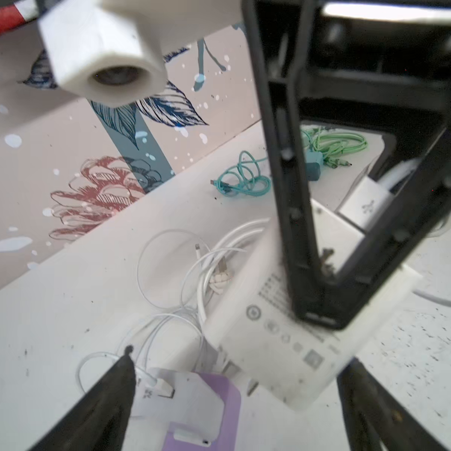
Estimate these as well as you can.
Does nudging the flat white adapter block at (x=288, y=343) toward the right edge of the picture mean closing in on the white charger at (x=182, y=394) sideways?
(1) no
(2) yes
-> (1)
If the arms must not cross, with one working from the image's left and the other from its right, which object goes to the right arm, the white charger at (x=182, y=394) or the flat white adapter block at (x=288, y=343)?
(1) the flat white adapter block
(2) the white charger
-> (1)
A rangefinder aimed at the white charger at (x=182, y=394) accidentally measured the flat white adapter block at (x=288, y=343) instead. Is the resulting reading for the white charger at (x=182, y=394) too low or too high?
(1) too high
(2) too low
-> (2)
